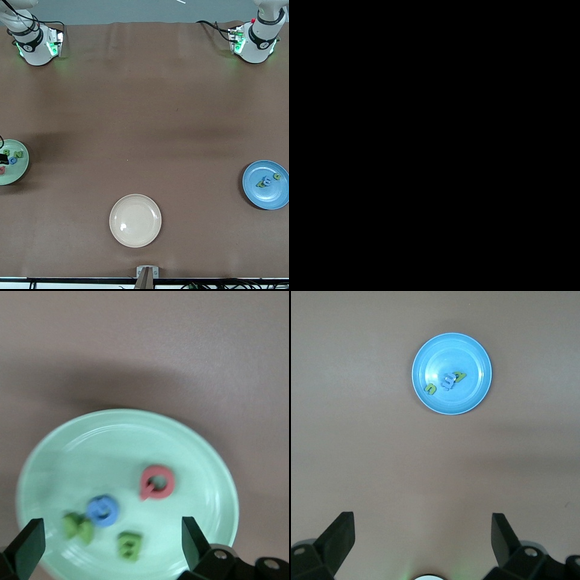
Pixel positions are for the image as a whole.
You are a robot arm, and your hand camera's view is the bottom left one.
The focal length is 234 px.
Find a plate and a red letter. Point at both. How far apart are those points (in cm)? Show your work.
Plate: pixel (103, 448), depth ≈ 21.8 cm
Red letter: pixel (157, 482), depth ≈ 22.0 cm
Offset in the image plane ≈ 6.0 cm
Depth offset = 22.0 - 21.8 = 0.2 cm
Total distance = √(offset in the image plane² + depth offset²) = √(6.0² + 0.2²) = 6.0 cm
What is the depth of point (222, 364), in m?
0.19
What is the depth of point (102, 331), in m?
0.20
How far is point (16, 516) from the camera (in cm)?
25.3
